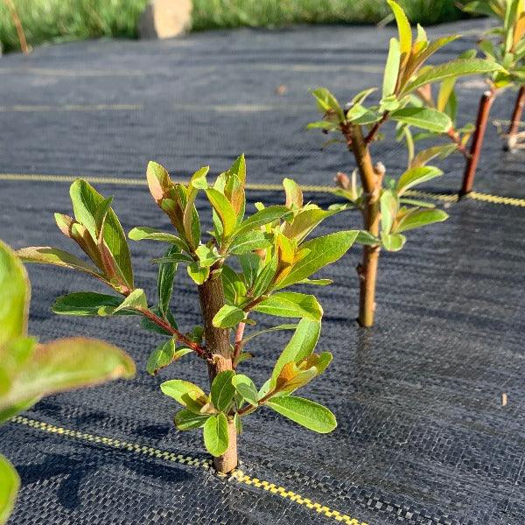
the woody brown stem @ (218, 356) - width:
1.2 centimetres
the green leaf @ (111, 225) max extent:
6.3 centimetres
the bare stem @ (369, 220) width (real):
1.1 centimetres
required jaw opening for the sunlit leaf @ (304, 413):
1.4 centimetres
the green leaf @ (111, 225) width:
1.6 centimetres
